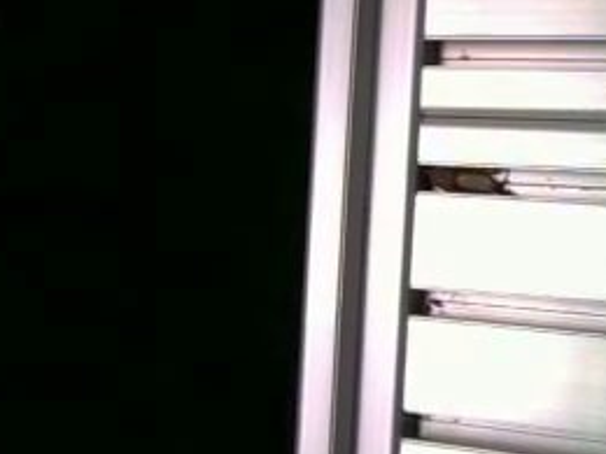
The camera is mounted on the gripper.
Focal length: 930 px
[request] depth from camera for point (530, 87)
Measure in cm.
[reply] Approximately 24.3 cm
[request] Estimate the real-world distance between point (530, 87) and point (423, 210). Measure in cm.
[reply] Approximately 4.5 cm
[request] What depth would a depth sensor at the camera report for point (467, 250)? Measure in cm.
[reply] Approximately 25.1 cm
